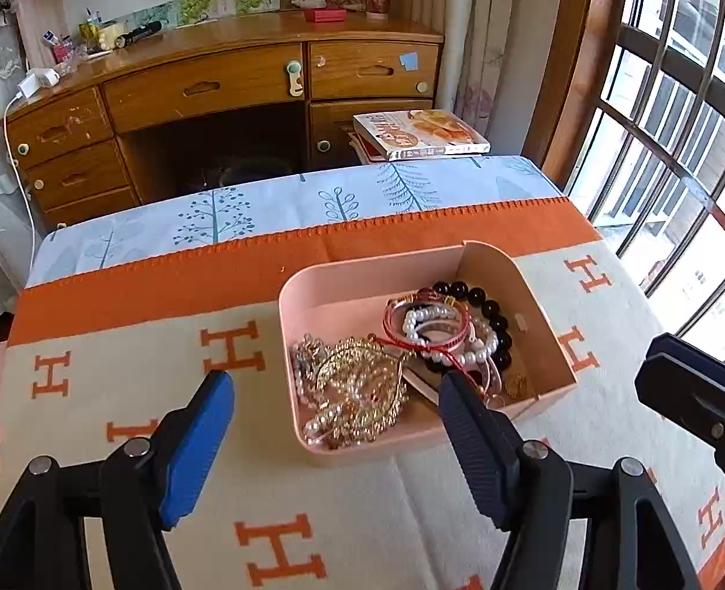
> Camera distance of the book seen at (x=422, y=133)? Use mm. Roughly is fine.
The camera is separated from the book seen at (x=422, y=133) by 673 mm.
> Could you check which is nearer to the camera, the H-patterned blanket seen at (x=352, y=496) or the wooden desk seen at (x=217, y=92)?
From the camera's viewpoint, the closer of the H-patterned blanket seen at (x=352, y=496) and the wooden desk seen at (x=217, y=92) is the H-patterned blanket.
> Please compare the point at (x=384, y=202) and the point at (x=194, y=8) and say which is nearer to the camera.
Between the point at (x=194, y=8) and the point at (x=384, y=202), the nearer to the camera turns out to be the point at (x=384, y=202).
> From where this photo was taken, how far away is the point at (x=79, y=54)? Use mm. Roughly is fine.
The point at (x=79, y=54) has a depth from the camera of 676 mm.
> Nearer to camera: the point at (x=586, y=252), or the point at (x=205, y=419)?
In this photo, of the point at (x=586, y=252) and the point at (x=205, y=419), the one closer to the camera is the point at (x=205, y=419).
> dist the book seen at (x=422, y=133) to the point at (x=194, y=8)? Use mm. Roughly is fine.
The book seen at (x=422, y=133) and the point at (x=194, y=8) are 966 mm apart.
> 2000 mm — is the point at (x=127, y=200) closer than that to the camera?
Yes
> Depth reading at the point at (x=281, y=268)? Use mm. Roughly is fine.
The distance between the lens and the point at (x=281, y=268) is 305 mm.
